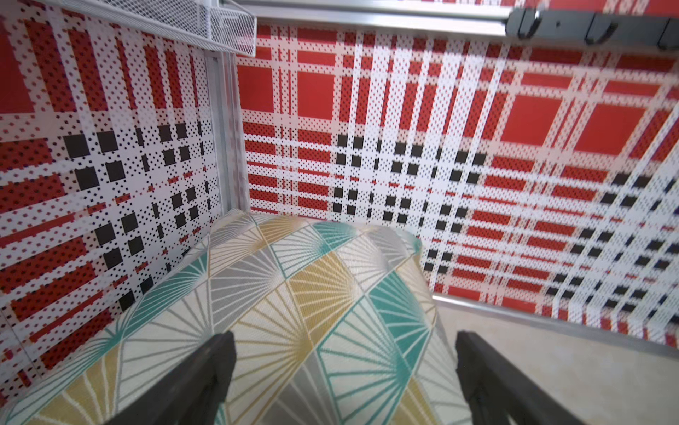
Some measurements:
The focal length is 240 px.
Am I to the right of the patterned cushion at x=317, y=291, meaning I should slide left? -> yes
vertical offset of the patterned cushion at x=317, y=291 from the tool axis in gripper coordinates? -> 8.7 cm down
